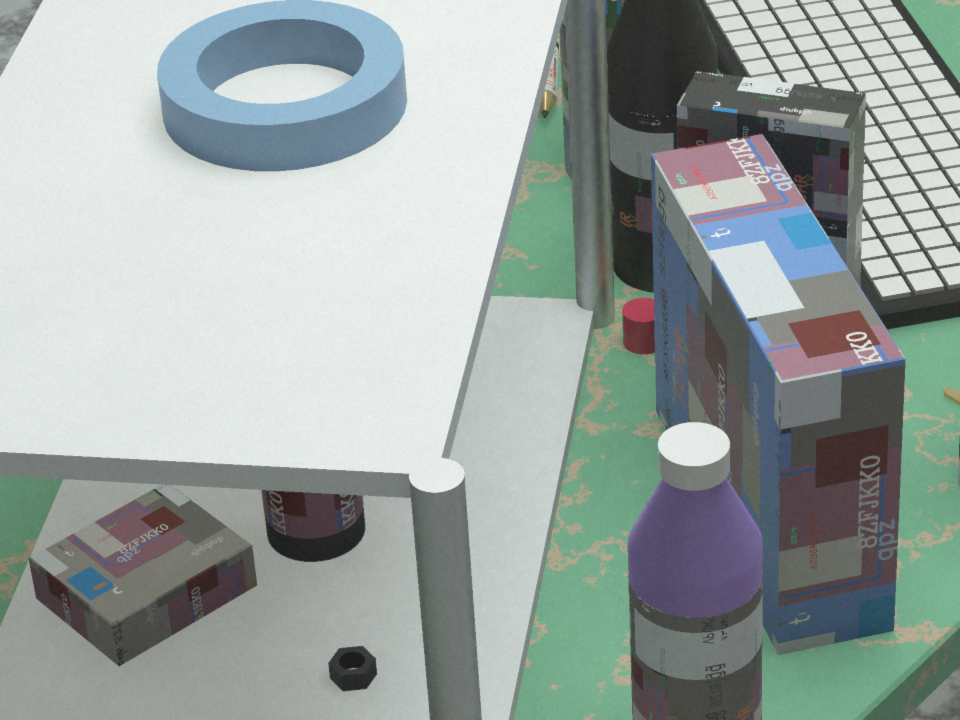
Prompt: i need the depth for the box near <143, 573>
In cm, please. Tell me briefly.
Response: Approximately 137cm.

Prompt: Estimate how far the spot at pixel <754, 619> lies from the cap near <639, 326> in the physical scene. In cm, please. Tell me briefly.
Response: Somewhere around 33cm.

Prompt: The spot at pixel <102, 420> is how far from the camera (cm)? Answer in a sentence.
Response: The spot at pixel <102, 420> sits about 112cm away.

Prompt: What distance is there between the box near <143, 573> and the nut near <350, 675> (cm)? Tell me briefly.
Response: Looks like 12cm.

